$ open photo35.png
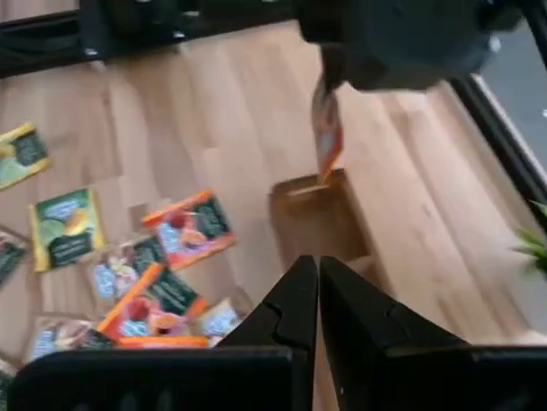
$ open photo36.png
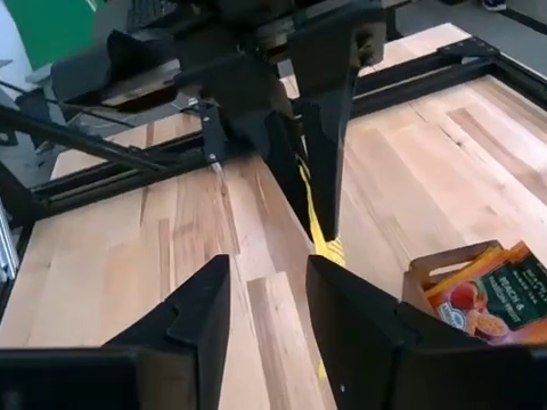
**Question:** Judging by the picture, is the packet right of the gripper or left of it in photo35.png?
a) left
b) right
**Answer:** a) left

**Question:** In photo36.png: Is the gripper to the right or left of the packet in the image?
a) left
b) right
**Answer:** a) left

